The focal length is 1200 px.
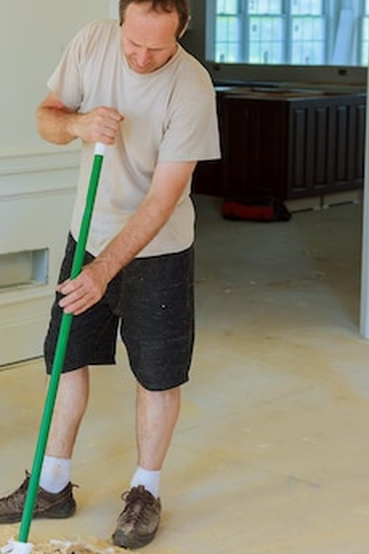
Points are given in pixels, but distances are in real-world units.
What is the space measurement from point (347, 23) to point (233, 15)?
137 centimetres

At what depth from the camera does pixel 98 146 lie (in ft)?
9.09

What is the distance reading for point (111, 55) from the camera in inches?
115

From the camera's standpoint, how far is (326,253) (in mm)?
7041

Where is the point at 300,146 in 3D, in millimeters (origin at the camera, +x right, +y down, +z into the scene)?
(827, -930, 8576)

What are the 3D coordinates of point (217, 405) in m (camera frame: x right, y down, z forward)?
(0.11, 0.44, 4.19)

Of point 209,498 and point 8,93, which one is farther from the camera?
point 8,93

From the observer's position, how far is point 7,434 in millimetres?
3844

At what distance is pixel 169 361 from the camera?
3084mm

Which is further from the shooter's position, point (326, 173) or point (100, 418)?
point (326, 173)

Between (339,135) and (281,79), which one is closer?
(339,135)

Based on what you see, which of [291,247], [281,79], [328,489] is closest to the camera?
[328,489]

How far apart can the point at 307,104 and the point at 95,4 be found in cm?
414

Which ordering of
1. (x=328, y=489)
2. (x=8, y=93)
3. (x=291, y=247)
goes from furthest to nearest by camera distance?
(x=291, y=247)
(x=8, y=93)
(x=328, y=489)

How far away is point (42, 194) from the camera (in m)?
4.61

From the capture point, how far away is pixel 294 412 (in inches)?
163

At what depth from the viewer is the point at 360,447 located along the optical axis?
3808mm

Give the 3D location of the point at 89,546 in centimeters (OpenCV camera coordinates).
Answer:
(-23, 66, 297)

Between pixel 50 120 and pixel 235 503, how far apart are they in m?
1.18

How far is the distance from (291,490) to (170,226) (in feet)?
2.98

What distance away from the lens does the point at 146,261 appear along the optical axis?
3.03 meters

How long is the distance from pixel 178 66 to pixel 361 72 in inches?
324

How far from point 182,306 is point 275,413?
1.14m
